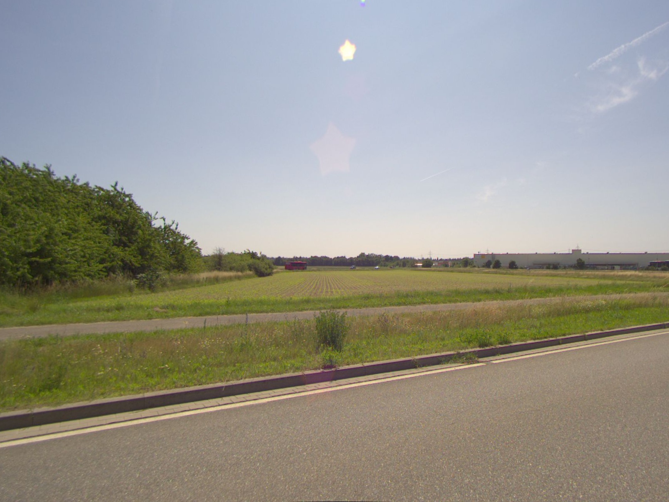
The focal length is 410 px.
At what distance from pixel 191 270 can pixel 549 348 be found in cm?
4155

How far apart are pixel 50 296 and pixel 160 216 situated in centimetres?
2372

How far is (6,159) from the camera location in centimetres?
2753

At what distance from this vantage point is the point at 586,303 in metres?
13.2

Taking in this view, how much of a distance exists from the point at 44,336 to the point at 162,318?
381 centimetres

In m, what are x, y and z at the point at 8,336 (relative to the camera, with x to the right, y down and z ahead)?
(-7.63, 1.92, 9.78)

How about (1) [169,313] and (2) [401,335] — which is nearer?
(2) [401,335]

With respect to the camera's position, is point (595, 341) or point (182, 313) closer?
point (595, 341)

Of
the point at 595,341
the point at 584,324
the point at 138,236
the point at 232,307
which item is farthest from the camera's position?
the point at 138,236

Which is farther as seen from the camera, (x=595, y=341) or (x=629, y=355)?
(x=595, y=341)

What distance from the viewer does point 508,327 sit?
9.60m

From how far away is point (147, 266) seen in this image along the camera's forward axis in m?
32.1

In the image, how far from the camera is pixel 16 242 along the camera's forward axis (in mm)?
18395

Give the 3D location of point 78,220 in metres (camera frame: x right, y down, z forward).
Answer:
(-14.48, -1.64, 23.62)

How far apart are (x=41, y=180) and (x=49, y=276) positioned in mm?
11134

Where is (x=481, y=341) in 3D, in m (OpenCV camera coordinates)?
(2.81, 1.66, 7.81)

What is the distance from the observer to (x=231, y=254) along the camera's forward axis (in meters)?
77.7

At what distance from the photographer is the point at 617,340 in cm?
875

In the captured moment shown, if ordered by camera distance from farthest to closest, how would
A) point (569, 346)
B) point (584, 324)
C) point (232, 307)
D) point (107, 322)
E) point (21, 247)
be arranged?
point (21, 247), point (232, 307), point (107, 322), point (584, 324), point (569, 346)

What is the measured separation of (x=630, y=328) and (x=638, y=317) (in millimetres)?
1349

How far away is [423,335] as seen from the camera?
334 inches

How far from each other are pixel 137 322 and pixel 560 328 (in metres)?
11.2

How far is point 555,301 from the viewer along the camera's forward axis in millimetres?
12324
